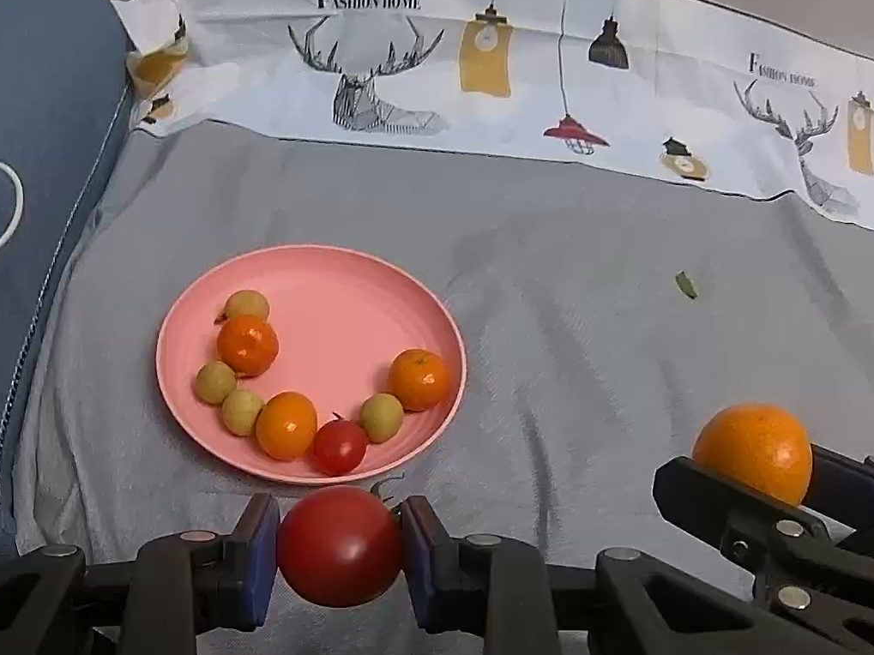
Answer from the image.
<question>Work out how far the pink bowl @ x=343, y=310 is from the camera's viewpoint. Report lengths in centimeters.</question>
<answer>45.9 centimeters</answer>
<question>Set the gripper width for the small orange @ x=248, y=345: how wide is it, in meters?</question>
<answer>0.039 meters</answer>
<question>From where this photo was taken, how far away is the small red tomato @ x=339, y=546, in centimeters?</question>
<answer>12.6 centimeters</answer>
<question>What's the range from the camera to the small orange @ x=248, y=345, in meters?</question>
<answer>0.400 meters</answer>
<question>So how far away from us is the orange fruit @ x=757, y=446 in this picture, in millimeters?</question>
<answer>147 millimeters</answer>
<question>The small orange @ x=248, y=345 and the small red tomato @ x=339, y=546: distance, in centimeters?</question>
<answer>28.4 centimeters</answer>
